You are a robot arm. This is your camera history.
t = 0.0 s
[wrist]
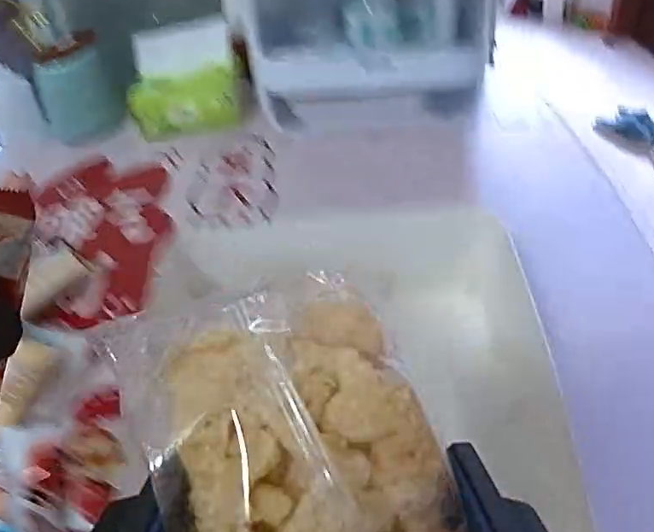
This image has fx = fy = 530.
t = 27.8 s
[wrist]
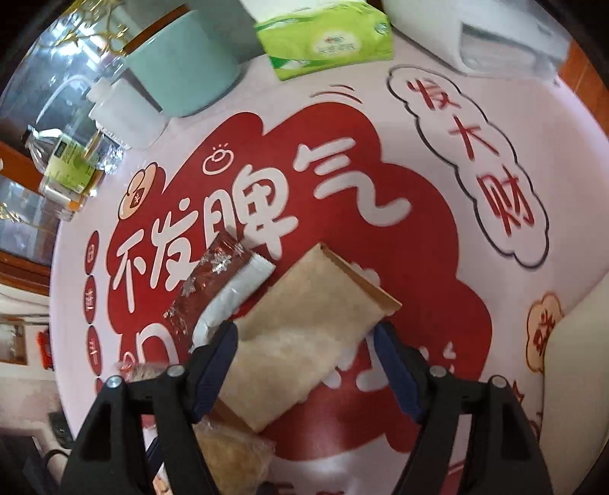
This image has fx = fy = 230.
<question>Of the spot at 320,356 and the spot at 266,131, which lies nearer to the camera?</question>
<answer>The spot at 320,356</answer>
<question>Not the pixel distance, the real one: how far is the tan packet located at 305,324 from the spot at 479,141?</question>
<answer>~7.3 inches</answer>
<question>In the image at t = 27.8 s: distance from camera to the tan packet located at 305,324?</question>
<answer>~4.7 inches</answer>
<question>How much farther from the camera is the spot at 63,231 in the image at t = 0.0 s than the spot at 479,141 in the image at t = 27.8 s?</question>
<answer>15.4 inches</answer>
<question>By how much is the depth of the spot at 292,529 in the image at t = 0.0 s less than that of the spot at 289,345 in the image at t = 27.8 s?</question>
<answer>1.3 inches</answer>
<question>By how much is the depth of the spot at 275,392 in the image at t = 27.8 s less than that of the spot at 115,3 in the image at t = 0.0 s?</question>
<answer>20.0 inches</answer>
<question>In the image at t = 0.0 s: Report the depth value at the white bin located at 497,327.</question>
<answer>~14.6 inches</answer>
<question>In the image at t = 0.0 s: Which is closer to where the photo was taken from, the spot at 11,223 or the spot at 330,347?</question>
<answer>The spot at 330,347</answer>
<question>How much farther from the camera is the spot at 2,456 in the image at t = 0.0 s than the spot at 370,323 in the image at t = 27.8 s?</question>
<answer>7.1 inches</answer>
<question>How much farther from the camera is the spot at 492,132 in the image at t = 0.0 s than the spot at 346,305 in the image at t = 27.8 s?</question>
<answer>18.3 inches</answer>
